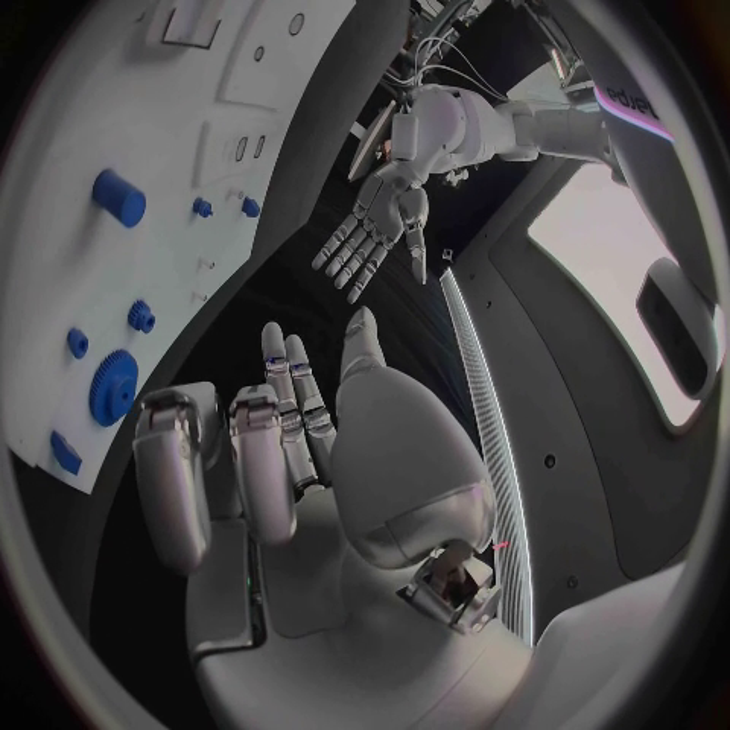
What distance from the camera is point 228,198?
6.27 inches

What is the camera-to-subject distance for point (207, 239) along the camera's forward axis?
16.0cm

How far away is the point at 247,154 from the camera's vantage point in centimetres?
14.4

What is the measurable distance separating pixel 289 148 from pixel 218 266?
167 mm

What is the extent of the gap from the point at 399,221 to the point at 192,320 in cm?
29.7

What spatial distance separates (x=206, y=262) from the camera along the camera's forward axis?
0.178 metres

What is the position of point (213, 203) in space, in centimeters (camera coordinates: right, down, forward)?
(-13.6, -12.1, 14.0)

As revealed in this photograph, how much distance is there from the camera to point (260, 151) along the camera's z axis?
0.530ft

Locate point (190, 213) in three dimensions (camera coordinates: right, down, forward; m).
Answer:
(-0.139, -0.100, 0.117)

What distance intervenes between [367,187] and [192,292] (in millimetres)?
253

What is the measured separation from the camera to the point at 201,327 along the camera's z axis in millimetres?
232

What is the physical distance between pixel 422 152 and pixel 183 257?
28.9cm

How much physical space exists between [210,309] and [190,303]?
0.206 ft

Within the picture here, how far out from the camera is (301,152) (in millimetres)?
264

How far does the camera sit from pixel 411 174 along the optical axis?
232 millimetres

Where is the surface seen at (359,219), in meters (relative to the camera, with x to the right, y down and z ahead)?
(0.000, -0.177, 0.283)

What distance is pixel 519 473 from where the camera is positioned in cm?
88.7
